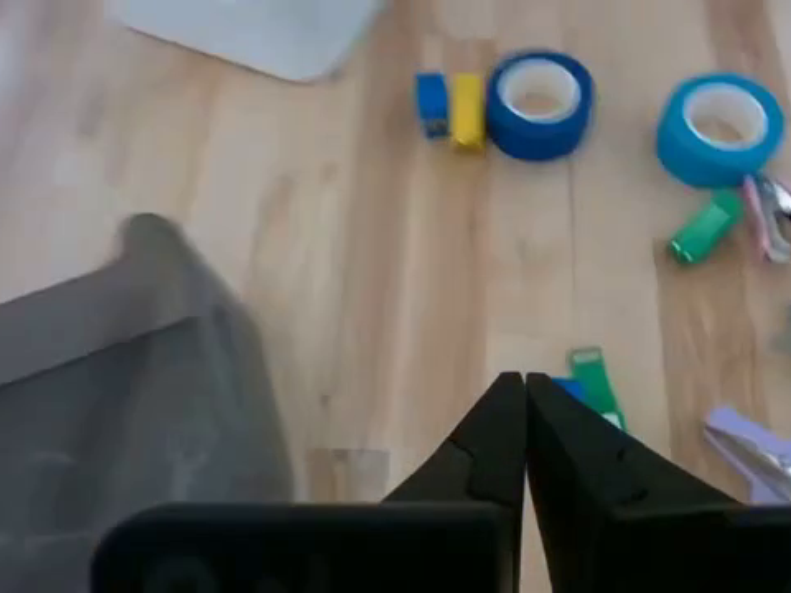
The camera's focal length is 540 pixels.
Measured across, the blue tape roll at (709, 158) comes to 6.0cm.
